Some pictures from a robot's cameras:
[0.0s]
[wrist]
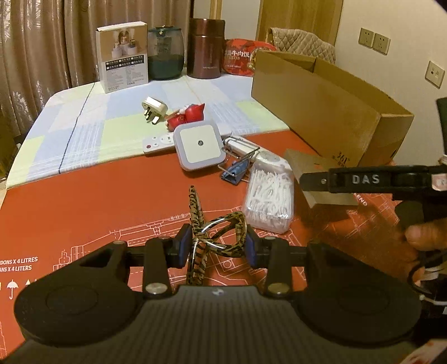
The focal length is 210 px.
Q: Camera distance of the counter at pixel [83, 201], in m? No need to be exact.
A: Somewhere near 0.23 meters.
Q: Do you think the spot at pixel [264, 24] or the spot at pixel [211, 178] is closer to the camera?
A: It's the spot at pixel [211, 178].
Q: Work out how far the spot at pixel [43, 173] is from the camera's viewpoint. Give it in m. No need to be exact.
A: Around 0.26 meters.
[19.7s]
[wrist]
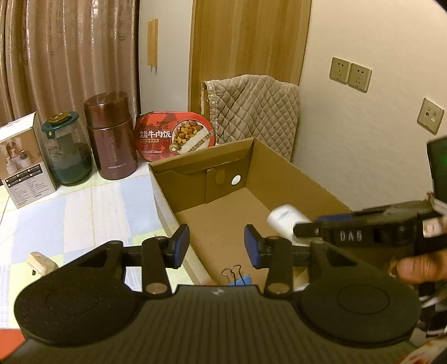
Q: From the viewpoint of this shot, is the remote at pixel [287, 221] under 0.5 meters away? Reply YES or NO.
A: YES
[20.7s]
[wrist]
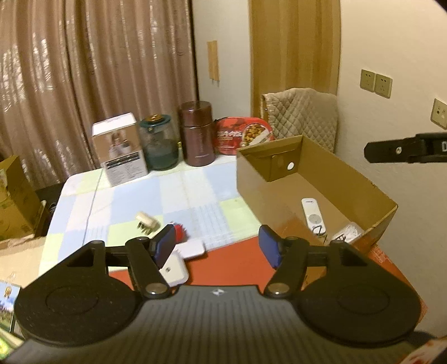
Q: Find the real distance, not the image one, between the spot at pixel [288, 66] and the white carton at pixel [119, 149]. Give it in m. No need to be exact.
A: Estimated: 0.69 meters.
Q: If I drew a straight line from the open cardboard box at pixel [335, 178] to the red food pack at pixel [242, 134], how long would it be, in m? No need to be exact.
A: They're about 0.34 meters apart.
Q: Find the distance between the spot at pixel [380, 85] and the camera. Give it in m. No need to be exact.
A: I'd estimate 0.61 meters.
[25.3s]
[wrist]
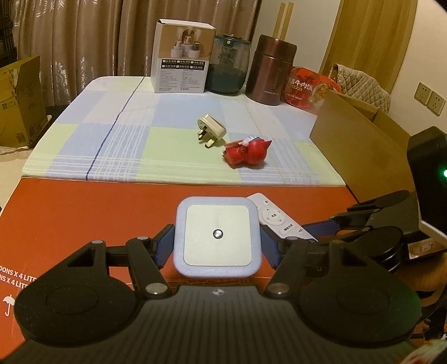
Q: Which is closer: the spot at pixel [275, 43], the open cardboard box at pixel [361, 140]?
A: It looks like the open cardboard box at pixel [361, 140] is nearer.
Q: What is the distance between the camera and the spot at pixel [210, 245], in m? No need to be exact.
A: 0.14 meters.
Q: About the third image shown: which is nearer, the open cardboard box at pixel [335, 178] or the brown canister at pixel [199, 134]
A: The open cardboard box.
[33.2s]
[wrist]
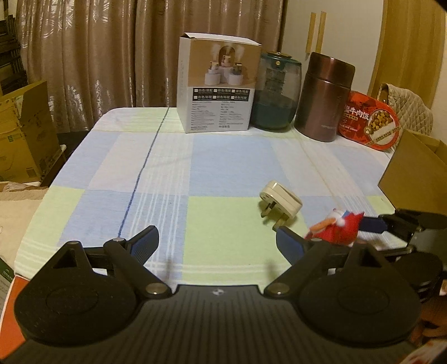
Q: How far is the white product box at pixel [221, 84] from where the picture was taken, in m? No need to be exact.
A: Roughly 0.35 meters.
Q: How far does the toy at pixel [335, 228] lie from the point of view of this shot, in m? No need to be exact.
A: The toy at pixel [335, 228] sits about 0.18 meters away.
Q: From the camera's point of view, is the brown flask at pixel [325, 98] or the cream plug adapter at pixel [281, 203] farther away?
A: Probably the brown flask.
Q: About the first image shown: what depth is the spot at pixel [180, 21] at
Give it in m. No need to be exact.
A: About 1.15 meters from the camera.
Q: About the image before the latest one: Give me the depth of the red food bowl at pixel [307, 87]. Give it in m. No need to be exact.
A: It's 0.56 meters away.
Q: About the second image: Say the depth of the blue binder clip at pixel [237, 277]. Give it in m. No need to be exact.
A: Maybe 0.30 meters.
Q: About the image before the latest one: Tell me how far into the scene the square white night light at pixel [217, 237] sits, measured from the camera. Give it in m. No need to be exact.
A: Approximately 0.14 meters.
